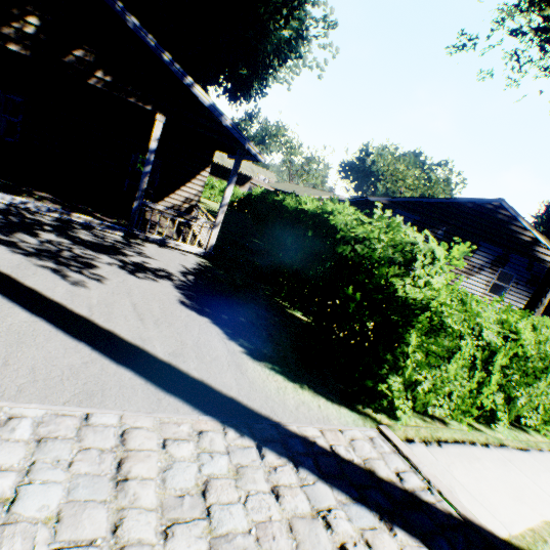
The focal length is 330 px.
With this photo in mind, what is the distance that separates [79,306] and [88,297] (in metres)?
0.41

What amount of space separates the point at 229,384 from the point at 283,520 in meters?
1.97

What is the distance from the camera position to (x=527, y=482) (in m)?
4.94

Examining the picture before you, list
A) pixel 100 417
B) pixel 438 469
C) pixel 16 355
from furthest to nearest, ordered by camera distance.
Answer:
pixel 438 469 > pixel 16 355 > pixel 100 417

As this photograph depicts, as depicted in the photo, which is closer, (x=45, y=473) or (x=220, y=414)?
(x=45, y=473)

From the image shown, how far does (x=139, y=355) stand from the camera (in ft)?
14.4

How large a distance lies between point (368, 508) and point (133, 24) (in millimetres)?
10492

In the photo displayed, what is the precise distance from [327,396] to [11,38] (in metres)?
10.5

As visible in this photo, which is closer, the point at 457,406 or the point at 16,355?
the point at 16,355

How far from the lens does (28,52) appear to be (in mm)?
7727

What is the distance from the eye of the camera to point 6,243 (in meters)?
6.14

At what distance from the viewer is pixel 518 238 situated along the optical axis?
60.1 feet

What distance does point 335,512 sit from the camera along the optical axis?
10.3ft

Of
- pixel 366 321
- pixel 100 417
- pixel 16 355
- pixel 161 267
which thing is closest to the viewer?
pixel 100 417

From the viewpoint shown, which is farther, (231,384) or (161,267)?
(161,267)

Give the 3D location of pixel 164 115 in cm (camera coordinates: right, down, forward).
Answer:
(-312, -447, 916)

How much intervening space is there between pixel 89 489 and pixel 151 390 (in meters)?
1.40

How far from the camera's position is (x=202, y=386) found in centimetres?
427

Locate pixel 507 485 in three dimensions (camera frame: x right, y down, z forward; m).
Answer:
(3.23, 2.95, 4.65)

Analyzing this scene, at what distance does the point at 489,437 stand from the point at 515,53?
68.7ft

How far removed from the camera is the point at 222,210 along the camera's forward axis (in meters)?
10.6

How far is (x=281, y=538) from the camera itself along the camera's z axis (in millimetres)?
2667

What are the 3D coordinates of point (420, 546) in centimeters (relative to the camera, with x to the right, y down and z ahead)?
(138, 259, 313)
